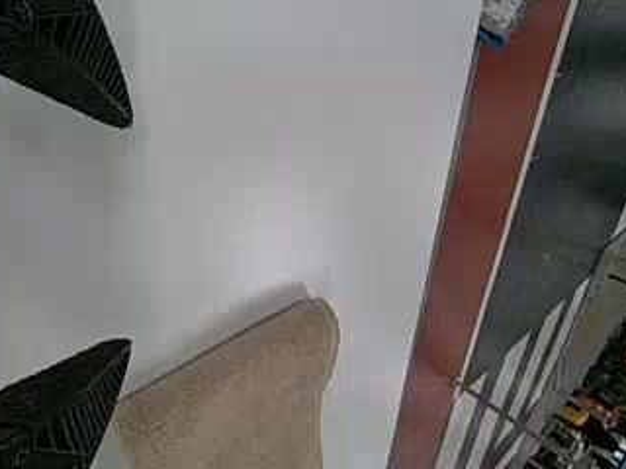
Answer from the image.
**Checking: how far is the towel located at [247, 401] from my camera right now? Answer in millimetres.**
316 millimetres

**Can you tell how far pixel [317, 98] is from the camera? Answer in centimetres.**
28.4 centimetres

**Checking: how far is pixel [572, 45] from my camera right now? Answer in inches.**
98.8 inches

